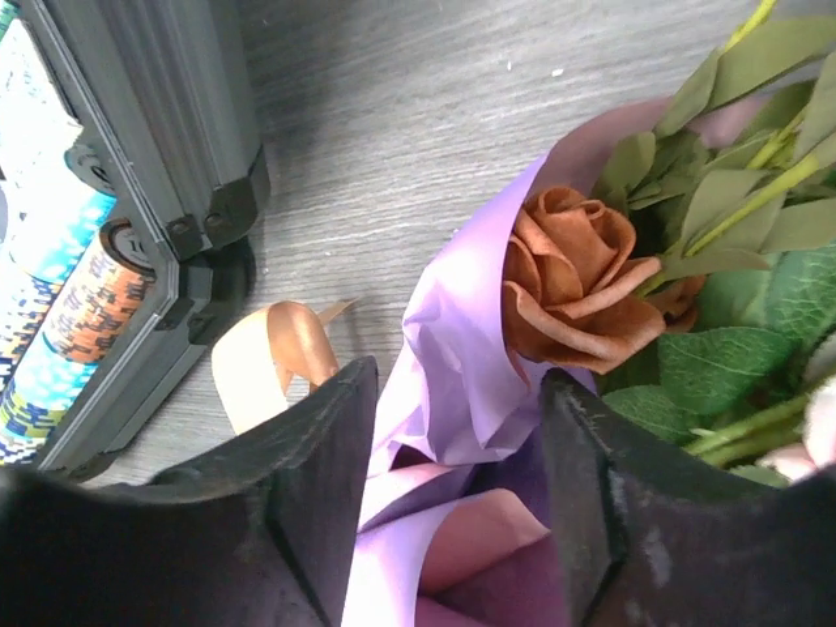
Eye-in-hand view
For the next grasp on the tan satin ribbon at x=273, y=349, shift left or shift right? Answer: left
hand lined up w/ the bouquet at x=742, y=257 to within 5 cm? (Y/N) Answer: N
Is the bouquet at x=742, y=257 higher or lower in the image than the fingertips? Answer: higher
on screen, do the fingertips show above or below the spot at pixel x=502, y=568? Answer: above
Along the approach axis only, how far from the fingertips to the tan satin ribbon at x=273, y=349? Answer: 4.3 cm
